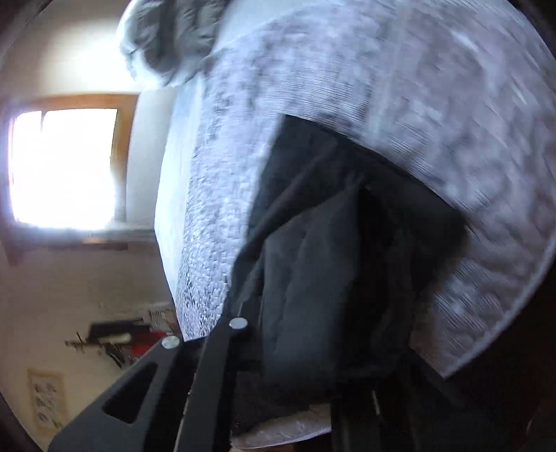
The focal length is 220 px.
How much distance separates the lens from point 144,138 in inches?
64.38

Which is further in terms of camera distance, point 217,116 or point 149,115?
point 149,115

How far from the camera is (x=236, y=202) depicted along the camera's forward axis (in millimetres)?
330

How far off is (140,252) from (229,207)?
95.07 inches

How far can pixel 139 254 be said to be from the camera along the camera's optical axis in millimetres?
2182

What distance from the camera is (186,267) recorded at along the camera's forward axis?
2.421ft

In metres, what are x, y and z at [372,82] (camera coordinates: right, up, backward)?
(0.073, 0.113, -0.131)

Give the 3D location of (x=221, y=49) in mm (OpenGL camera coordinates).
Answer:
(-160, 490, -442)

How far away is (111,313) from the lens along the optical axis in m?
2.071

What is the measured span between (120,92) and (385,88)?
7.141ft

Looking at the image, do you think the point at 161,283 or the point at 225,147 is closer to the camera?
the point at 225,147

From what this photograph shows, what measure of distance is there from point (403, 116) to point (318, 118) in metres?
0.089

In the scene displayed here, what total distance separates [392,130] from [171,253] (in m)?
1.128

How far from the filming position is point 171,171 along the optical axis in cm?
106.0

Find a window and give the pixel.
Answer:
[64,162]

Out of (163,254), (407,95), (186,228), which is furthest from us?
(163,254)

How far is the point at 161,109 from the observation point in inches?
61.79

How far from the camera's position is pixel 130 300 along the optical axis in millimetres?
2325
